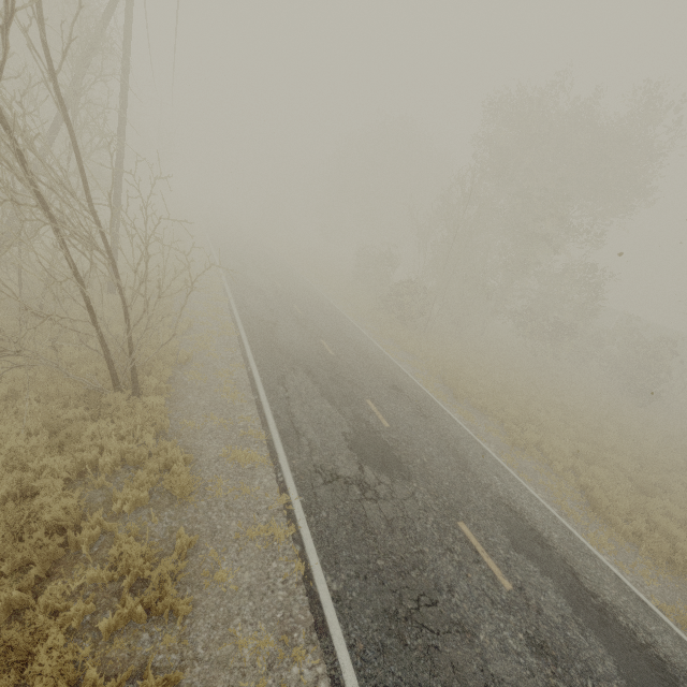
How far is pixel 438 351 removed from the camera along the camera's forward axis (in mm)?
20922

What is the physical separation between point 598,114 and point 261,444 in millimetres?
27293

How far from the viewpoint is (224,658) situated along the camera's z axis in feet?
15.0

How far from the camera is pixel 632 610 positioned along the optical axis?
23.4ft

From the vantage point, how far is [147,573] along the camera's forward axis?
4.72 m

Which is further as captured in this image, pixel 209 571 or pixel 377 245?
pixel 377 245

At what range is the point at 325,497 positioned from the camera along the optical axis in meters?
7.41

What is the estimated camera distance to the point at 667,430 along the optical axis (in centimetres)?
1902

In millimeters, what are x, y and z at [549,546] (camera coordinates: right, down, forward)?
(4820, 4770, 8055)

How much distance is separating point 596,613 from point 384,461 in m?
5.02

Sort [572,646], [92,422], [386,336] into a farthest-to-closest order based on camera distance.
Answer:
[386,336], [92,422], [572,646]

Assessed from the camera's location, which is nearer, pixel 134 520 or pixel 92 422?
pixel 134 520

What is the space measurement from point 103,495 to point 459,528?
7210mm

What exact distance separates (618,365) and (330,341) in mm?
23595

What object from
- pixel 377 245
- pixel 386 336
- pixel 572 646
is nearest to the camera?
pixel 572 646

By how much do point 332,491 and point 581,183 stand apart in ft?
81.4

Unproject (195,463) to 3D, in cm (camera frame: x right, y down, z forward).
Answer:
(-321, 260, 746)

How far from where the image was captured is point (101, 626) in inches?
168

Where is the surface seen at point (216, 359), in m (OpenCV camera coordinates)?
(-4.43, 0.54, 11.97)

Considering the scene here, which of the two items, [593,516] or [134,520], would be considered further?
[593,516]
